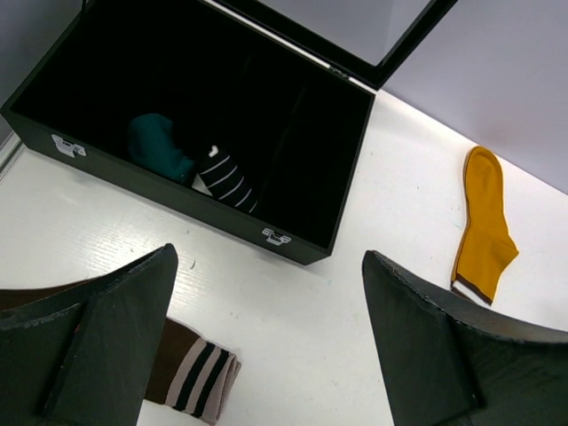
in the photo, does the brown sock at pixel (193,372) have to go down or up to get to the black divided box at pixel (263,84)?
Up.
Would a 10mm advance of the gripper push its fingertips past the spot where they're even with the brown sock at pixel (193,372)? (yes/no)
No.
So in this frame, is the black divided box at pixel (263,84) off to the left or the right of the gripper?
Left.
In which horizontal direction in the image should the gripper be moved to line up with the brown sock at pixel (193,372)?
Left.
